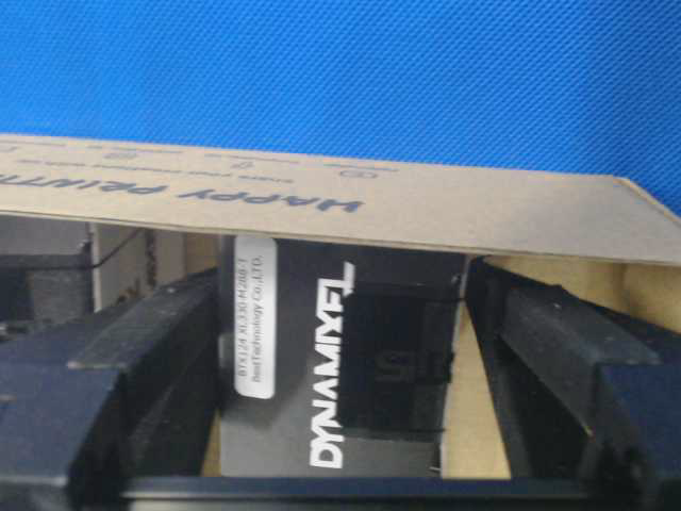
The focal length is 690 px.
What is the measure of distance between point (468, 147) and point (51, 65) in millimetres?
111

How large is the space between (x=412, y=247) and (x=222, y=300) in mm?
42

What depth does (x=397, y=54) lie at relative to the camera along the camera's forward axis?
0.564ft

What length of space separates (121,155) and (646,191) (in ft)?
0.433

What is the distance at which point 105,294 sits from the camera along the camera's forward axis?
14.1 centimetres

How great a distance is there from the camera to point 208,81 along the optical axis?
7.03 inches

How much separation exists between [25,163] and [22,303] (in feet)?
0.113

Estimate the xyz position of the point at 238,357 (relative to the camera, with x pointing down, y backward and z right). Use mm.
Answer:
(19, -147, -21)

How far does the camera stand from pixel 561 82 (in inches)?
6.71

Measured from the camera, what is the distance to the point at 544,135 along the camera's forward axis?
0.575 feet

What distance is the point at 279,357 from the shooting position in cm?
14.5

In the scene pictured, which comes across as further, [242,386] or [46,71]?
[46,71]

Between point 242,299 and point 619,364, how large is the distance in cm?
7.7

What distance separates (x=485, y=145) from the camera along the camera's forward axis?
0.177 m

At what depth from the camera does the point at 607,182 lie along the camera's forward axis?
6.60 inches

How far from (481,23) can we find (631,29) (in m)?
0.035

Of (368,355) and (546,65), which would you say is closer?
(368,355)

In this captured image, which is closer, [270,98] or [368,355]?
[368,355]

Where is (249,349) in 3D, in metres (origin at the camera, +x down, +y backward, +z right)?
(0.018, -0.146, -0.019)

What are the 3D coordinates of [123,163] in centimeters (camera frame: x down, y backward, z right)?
(-2.4, -16.0, -4.9)

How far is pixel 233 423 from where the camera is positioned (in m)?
0.151
